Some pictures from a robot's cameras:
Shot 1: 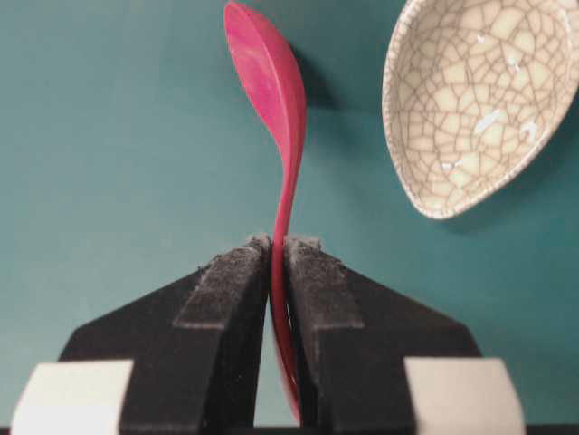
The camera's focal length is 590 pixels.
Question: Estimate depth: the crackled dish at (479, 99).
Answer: 21.1 cm

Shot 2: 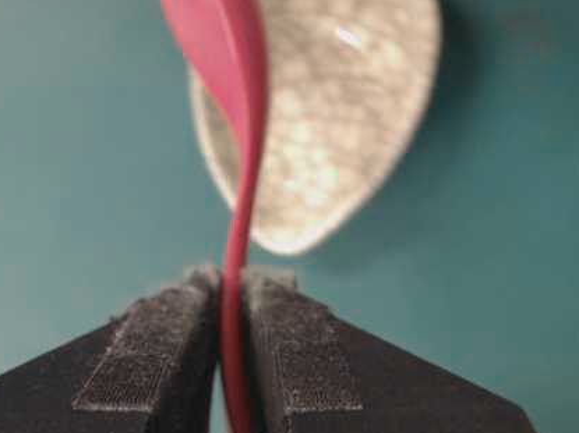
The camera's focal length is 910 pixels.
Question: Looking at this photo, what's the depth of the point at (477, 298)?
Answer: 26.2 cm

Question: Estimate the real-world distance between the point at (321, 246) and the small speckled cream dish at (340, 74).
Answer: 4.9 cm

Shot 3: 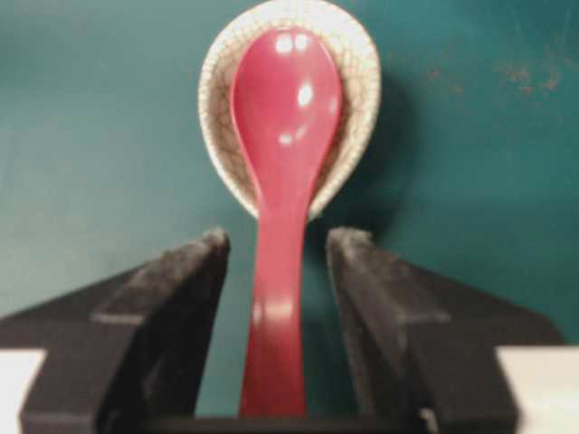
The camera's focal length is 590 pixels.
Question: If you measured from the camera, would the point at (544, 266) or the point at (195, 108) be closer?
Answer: the point at (544, 266)

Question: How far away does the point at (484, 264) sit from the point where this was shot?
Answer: 19.4 cm

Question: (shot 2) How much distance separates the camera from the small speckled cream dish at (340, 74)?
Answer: 25.2 cm

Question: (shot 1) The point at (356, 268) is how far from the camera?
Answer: 23.7 cm

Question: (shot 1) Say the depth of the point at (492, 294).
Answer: 23.3 cm

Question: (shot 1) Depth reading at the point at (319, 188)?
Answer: 23.2 cm

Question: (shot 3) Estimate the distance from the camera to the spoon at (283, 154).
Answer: 19.5 cm

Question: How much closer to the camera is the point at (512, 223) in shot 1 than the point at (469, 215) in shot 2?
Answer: 3.4 cm

